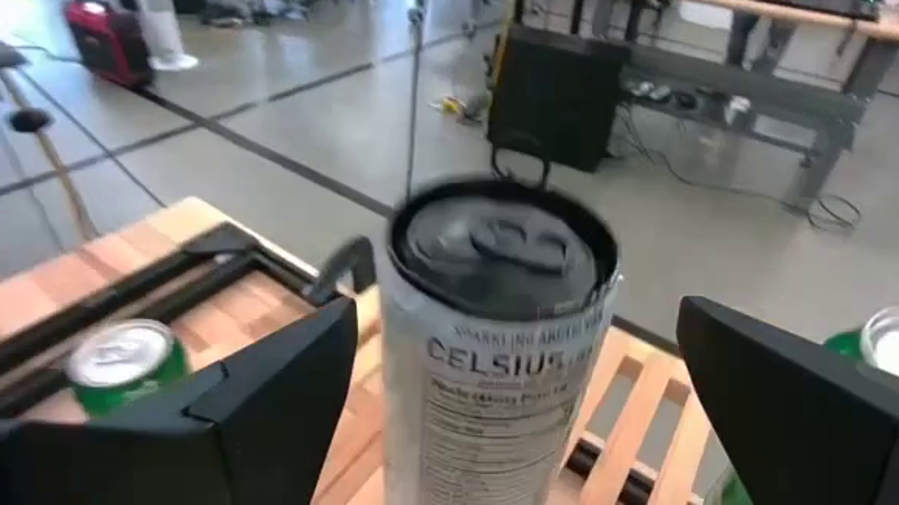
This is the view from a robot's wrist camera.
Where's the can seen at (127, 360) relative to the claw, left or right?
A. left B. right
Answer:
A.
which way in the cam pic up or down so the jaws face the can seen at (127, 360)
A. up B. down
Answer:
B.
